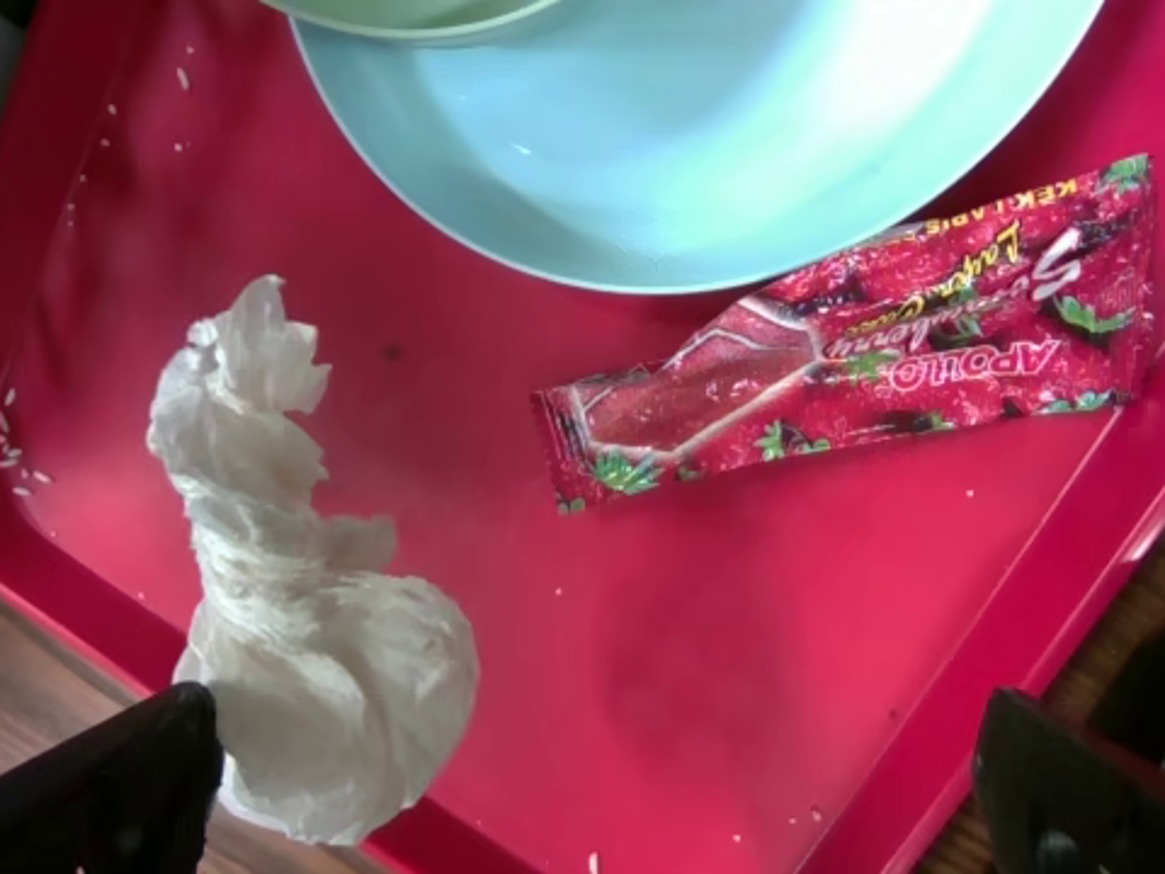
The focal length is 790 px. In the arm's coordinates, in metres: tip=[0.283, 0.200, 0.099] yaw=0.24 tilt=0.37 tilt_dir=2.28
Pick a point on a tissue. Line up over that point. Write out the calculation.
Tissue: at (331, 644)
Spot straight below the gripper: (674, 531)
Offset right in the image ≈ -0.040 m
Offset up in the image ≈ 0.004 m
Image right, in the arm's axes = (cos(yaw), sin(yaw)) = (cos(0.24), sin(0.24)) = (0.971, 0.238)
Image up, in the arm's axes = (-sin(yaw), cos(yaw)) = (-0.238, 0.971)
Move = offset right × image right + offset up × image up = -0.040 × (0.971, 0.238) + 0.004 × (-0.238, 0.971) = (-0.040, -0.006) m
Target = tip + move = (0.283, 0.200) + (-0.040, -0.006) = (0.243, 0.194) m
Distance to move = √((-0.040)² + (-0.006)²) = 0.040 m
Lined up before moving (within 0.02 m)? 0.040 ≥ 0.02, so no
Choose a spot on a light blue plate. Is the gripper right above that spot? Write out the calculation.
Light blue plate: at (661, 146)
Spot straight below the gripper: (674, 531)
Offset right in the image ≈ -0.005 m
Offset up in the image ≈ 0.095 m
Image right, in the arm's axes = (cos(yaw), sin(yaw)) = (cos(0.24), sin(0.24)) = (0.971, 0.238)
Image up, in the arm's axes = (-sin(yaw), cos(yaw)) = (-0.238, 0.971)
Move = offset right × image right + offset up × image up = -0.005 × (0.971, 0.238) + 0.095 × (-0.238, 0.971) = (-0.027, 0.091) m
Target = tip + move = (0.283, 0.200) + (-0.027, 0.091) = (0.256, 0.291) m
Distance to move = √((-0.027)² + 0.091²) = 0.095 m
Lined up (within 0.02 m)? 0.095 ≥ 0.02, so no
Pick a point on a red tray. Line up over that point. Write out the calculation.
Red tray: at (758, 630)
Spot straight below the gripper: (674, 531)
Offset right in the image ≈ 0.022 m
Offset up in the image ≈ -0.024 m
Image right, in the arm's axes = (cos(yaw), sin(yaw)) = (cos(0.24), sin(0.24)) = (0.971, 0.238)
Image up, in the arm's axes = (-sin(yaw), cos(yaw)) = (-0.238, 0.971)
Move = offset right × image right + offset up × image up = 0.022 × (0.971, 0.238) + (-0.024) × (-0.238, 0.971) = (0.027, -0.018) m
Target = tip + move = (0.283, 0.200) + (0.027, -0.018) = (0.310, 0.182) m
Distance to move = √(0.027² + (-0.018)²) = 0.032 m
Lined up before moving (within 0.02 m)? 0.032 ≥ 0.02, so no
